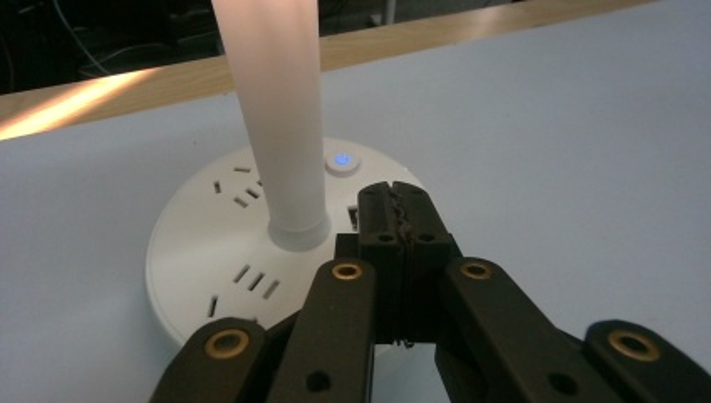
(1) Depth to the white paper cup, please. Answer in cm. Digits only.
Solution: not visible
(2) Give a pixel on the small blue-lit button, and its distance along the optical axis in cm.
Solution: [341, 158], 16.7 centimeters
